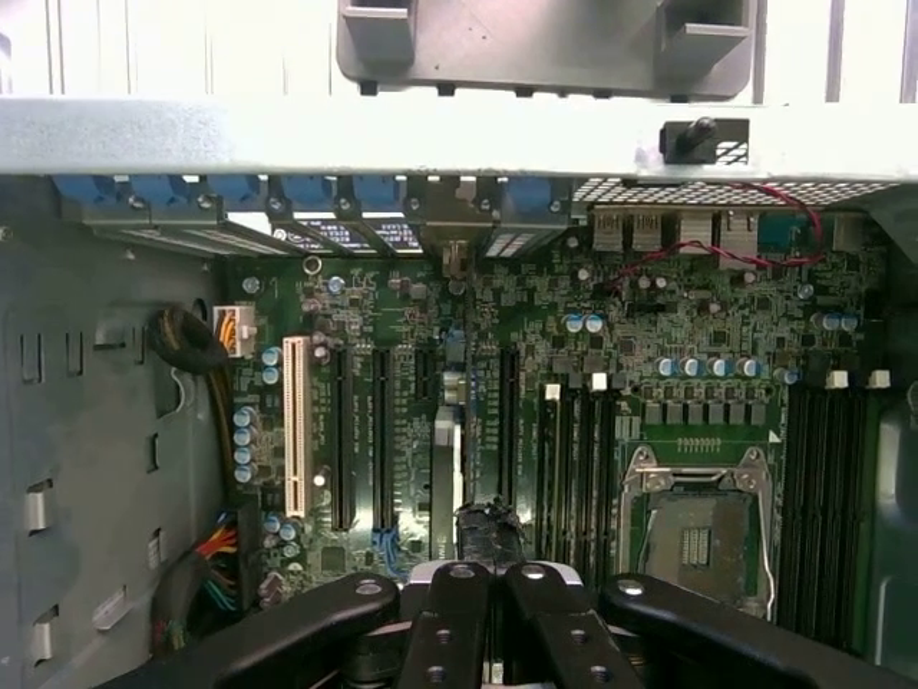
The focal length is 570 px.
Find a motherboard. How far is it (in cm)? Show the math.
Location: (562, 391)
Edges: (235, 411), (787, 423)
Size in the image = √((787 − 235)² + (423 − 411)²) = 552 px
Actual size ≈ 27.2 cm
Distance from the camera = focal length × actual size / size in the image = 570 × 27.2 / 552 = 28.1 cm
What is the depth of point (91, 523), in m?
0.183
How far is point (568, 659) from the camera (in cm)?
7.7
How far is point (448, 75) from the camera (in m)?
0.283
